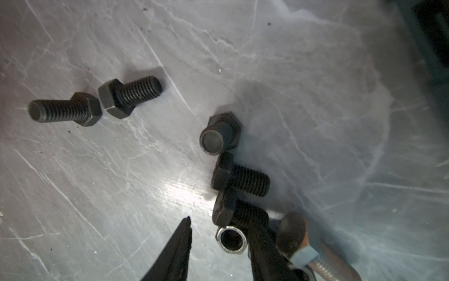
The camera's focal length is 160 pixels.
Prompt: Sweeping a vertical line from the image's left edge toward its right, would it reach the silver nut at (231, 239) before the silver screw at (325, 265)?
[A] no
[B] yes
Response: [B] yes

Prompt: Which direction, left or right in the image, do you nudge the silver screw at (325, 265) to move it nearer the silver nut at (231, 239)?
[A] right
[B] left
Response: [B] left

